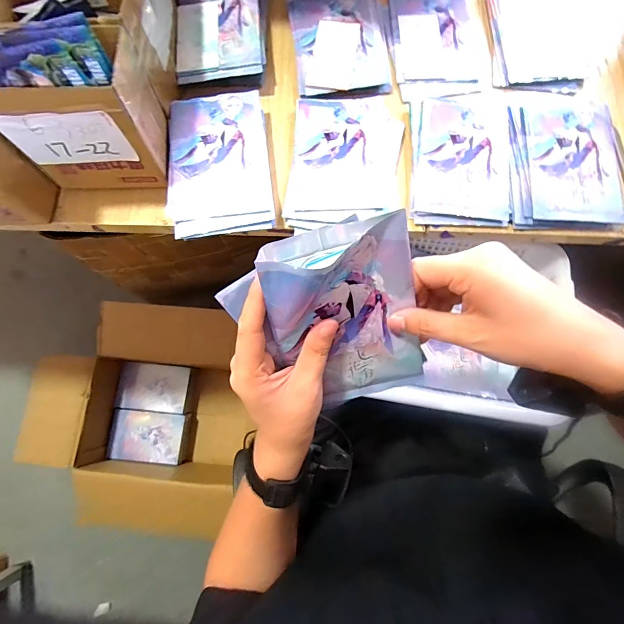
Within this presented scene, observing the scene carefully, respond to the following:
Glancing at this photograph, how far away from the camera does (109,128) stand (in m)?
0.381

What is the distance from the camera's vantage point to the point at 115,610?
3.325 ft

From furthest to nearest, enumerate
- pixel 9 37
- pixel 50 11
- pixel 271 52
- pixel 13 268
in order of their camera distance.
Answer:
pixel 13 268 → pixel 271 52 → pixel 50 11 → pixel 9 37

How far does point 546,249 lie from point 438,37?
35.5cm

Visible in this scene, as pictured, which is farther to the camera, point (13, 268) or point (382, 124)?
point (13, 268)

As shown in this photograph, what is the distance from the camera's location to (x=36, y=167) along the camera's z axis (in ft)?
1.444

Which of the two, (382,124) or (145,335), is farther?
(145,335)

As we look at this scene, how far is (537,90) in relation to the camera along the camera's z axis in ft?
1.627

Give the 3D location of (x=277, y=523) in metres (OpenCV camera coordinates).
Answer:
(-0.038, 0.229, 0.382)

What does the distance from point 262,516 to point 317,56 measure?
606 millimetres

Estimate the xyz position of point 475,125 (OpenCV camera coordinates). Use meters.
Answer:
(0.221, -0.252, 0.478)

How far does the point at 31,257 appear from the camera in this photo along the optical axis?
1.300 metres

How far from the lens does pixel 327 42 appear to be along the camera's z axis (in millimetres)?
513

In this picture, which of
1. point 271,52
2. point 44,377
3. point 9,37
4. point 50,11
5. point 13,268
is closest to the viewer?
point 9,37

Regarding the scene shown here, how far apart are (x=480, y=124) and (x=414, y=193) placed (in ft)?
0.448

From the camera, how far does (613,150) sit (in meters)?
0.470

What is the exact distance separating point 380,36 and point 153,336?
0.905 meters

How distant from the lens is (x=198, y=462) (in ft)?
3.532

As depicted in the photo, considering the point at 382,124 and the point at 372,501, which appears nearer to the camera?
the point at 372,501

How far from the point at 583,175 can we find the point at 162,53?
1.843 ft

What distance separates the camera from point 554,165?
1.484ft

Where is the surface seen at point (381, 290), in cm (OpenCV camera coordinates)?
(5.4, -1.7, 27.5)

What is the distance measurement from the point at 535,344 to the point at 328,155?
353 millimetres
